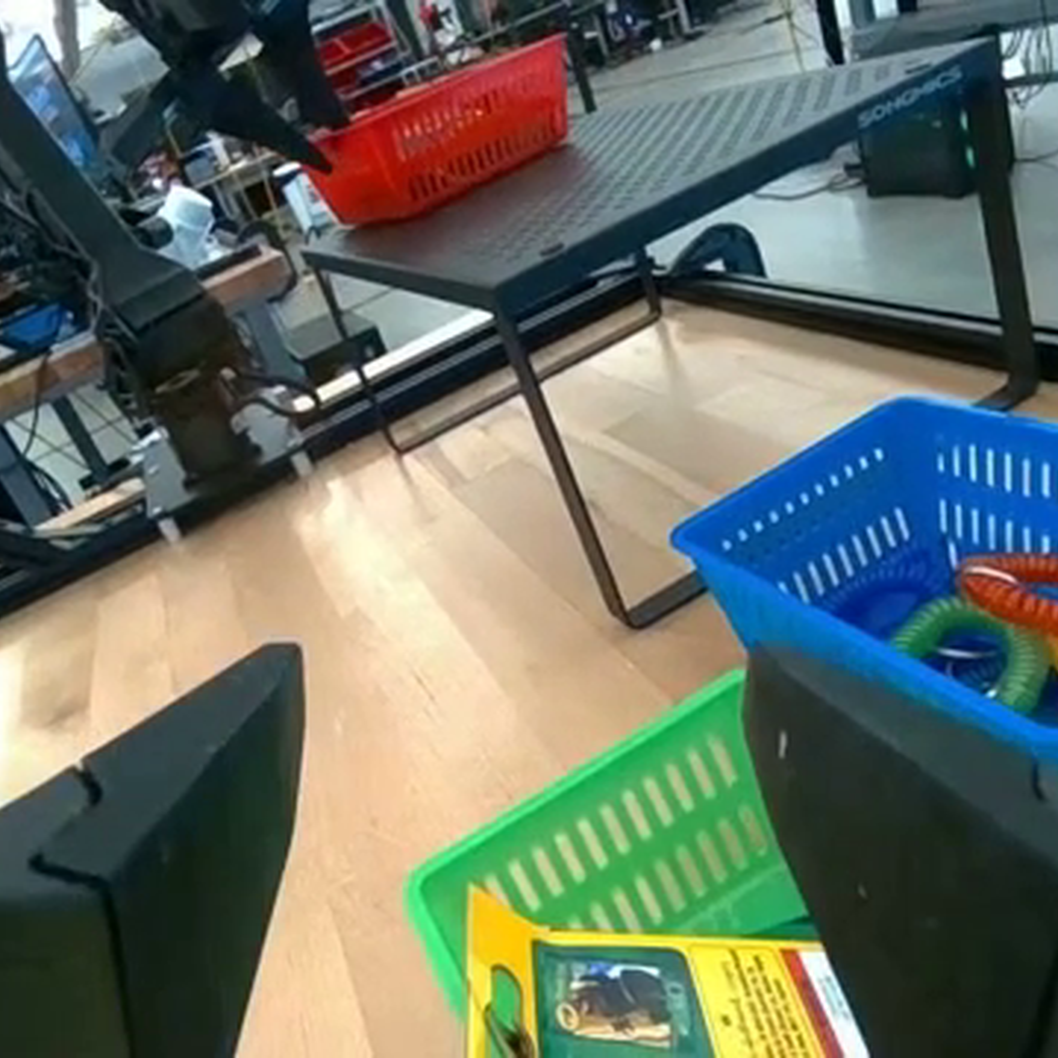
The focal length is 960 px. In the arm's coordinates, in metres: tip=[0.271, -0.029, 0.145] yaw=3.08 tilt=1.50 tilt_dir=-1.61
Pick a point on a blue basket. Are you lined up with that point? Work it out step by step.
Blue basket: pixel (1038, 601)
Spot straight below the gripper: below the picture
Error right in the picture ≈ 0.124 m
Error up in the picture ≈ 0.152 m
Picture right, in the arm's axes = (cos(yaw), sin(yaw)) = (cos(3.08), sin(3.08)) = (-0.998, 0.062)
Picture up, in the arm's axes = (-sin(yaw), cos(yaw)) = (-0.062, -0.998)
Move = error right × picture right + error up × picture up = 0.124 × (-0.998, 0.062) + 0.152 × (-0.062, -0.998) = (-0.133, -0.144) m
New position = tip + move = (0.271, -0.029) + (-0.133, -0.144) = (0.138, -0.173) m
Distance to move = √((-0.133)² + (-0.144)²) = 0.196 m
Lined up (within 0.02 m)? 0.196 ≥ 0.02, so no
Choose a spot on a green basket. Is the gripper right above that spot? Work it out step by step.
Green basket: pixel (642, 853)
Spot straight below the gripper: below the picture
Error right in the picture ≈ -0.008 m
Error up in the picture ≈ 0.104 m
Picture right, in the arm's axes = (cos(yaw), sin(yaw)) = (cos(3.08), sin(3.08)) = (-0.998, 0.062)
Picture up, in the arm's axes = (-sin(yaw), cos(yaw)) = (-0.062, -0.998)
Move = error right × picture right + error up × picture up = -0.008 × (-0.998, 0.062) + 0.104 × (-0.062, -0.998) = (0.002, -0.104) m
New position = tip + move = (0.271, -0.029) + (0.002, -0.104) = (0.273, -0.133) m
Distance to move = √(0.002² + (-0.104)²) = 0.104 m
Lined up (within 0.02 m)? 0.104 ≥ 0.02, so no
